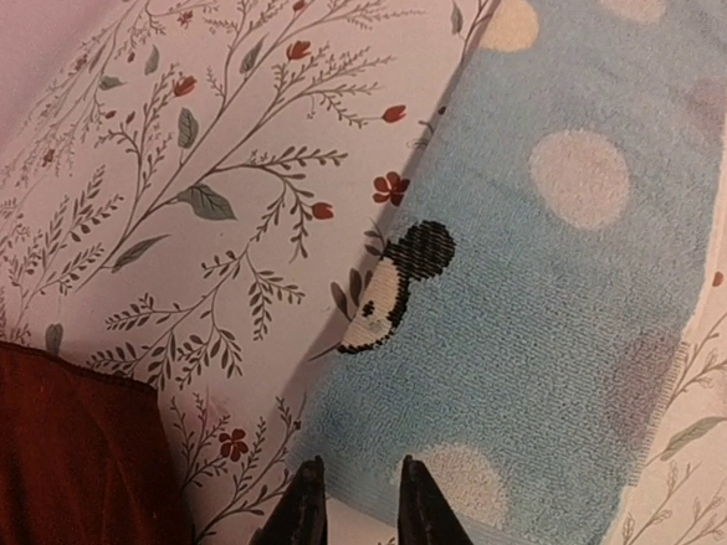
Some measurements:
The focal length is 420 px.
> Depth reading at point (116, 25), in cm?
26.9cm
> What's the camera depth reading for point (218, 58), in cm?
22.3cm
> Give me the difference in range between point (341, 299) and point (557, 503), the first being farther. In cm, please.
4.1cm
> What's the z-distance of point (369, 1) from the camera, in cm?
20.9cm
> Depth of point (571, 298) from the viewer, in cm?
14.7cm
